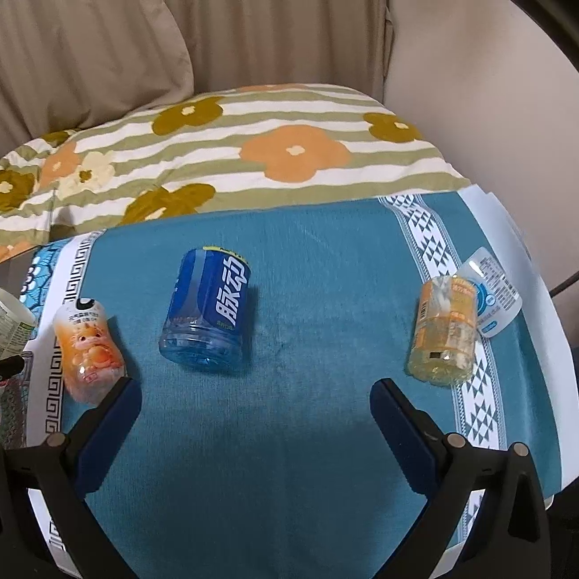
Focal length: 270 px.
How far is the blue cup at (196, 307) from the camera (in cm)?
20.3
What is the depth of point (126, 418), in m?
0.09
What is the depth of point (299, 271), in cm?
27.0
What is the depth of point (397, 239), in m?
0.28
